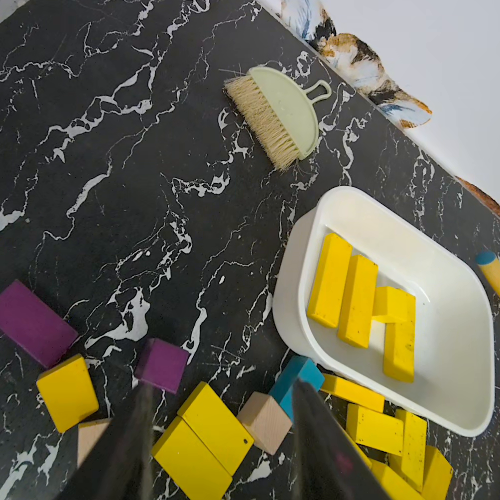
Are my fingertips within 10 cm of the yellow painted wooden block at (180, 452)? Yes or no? No
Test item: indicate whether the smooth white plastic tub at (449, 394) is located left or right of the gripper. The smooth white plastic tub at (449, 394)? right.
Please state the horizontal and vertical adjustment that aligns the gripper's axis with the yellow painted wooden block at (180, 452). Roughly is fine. Go 3 cm left and 18 cm down.
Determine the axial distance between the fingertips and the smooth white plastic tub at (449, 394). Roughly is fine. About 17 cm, forward only.
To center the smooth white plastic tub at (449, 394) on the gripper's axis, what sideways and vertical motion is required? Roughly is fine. Go 23 cm right and 23 cm down.
